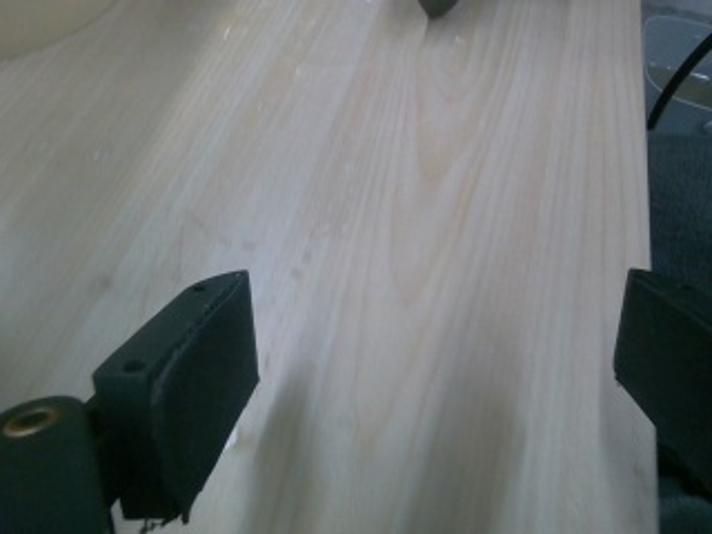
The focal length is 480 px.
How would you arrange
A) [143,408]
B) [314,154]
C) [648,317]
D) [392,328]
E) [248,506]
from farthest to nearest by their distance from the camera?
[314,154], [392,328], [248,506], [648,317], [143,408]

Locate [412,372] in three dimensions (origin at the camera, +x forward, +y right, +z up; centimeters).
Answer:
(12.5, 1.5, -2.8)

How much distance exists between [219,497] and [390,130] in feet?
0.394

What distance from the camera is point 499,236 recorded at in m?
0.145

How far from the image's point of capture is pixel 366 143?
0.530 ft

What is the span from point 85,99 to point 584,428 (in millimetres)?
184

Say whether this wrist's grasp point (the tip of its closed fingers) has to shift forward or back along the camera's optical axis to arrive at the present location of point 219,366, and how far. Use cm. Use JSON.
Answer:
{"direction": "back", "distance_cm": 3.0}

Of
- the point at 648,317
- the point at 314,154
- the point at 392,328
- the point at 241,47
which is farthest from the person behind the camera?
the point at 241,47

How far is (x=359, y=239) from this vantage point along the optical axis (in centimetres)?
14.4

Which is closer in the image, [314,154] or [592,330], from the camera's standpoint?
[592,330]

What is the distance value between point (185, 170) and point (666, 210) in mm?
211

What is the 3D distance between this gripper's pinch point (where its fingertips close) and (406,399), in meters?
0.028

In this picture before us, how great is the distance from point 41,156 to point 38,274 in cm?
4.2

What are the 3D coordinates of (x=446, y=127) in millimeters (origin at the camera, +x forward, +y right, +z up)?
(166, 31, 48)

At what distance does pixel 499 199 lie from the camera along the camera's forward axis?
15.2 cm

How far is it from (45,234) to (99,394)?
0.324ft

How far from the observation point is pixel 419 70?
0.179 meters

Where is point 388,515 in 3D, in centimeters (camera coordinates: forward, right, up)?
(11.0, 0.8, -5.7)

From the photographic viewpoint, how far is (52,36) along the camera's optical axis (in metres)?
0.177

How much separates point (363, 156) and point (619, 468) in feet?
0.378

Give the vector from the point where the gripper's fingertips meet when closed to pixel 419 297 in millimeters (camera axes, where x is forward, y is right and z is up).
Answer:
(23, 0, -1)

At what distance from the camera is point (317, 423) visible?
0.119 metres

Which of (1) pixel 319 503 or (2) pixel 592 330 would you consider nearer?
(1) pixel 319 503

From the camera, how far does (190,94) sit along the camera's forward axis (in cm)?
16.9

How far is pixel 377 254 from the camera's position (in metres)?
0.141

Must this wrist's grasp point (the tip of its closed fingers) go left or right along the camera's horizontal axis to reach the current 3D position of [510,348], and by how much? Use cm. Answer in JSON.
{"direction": "right", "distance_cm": 2.5}

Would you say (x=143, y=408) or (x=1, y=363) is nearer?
(x=143, y=408)
